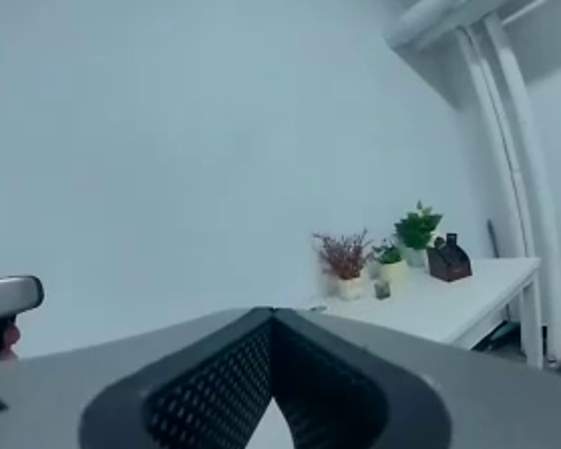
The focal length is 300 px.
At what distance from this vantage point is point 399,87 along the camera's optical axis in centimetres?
158.6

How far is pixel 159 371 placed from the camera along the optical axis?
0.071m

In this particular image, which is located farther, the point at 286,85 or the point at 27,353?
the point at 286,85

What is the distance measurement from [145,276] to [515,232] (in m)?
1.833

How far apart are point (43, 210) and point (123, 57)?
646mm

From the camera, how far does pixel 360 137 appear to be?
143.2 cm

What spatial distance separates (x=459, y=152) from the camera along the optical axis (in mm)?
1779

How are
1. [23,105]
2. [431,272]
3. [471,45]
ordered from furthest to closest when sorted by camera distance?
[471,45], [431,272], [23,105]

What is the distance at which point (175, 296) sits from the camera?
1.058 metres

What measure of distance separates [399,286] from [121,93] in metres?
1.310

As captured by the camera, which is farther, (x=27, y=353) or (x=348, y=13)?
(x=348, y=13)

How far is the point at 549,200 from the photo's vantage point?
129.6 centimetres

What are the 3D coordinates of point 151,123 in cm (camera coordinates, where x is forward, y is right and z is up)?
(103.0, -48.0, 36.1)

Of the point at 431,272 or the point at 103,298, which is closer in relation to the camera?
the point at 103,298

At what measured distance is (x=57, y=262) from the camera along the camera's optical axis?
2.936ft

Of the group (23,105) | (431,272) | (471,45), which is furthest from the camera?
(471,45)

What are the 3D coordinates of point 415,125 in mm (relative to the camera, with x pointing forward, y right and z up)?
(1612, 784, 544)

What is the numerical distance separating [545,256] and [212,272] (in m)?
1.665

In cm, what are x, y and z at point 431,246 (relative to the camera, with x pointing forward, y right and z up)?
(130.8, 67.0, -11.5)

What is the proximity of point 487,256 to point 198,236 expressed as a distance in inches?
71.92

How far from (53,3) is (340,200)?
4.974ft

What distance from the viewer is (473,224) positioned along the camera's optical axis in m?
1.787

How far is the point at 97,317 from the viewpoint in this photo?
945 millimetres
